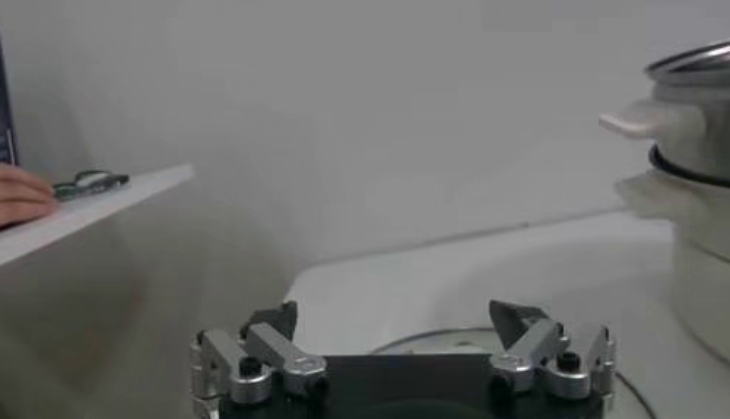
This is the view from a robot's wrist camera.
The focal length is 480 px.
sensor-to-spot at pixel <323, 34> distance ... 27 inches
the spot at pixel <295, 300> camera distance ... 26 inches
estimated depth of the spot at pixel <333, 28> ... 27 inches
the spot at pixel <594, 202> ↔ the spot at pixel <545, 237> distance ... 4 inches
